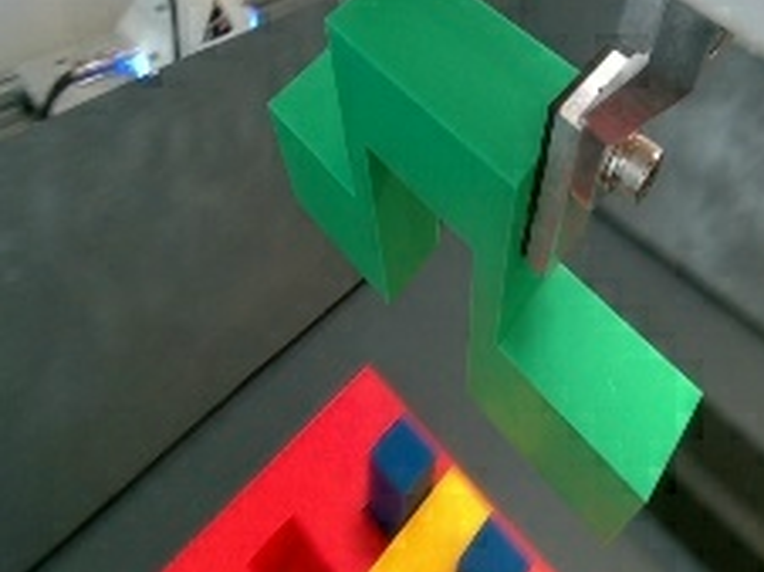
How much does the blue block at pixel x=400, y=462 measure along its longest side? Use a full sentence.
A ruler laid along the blue block at pixel x=400, y=462 would read about 5.1 cm.
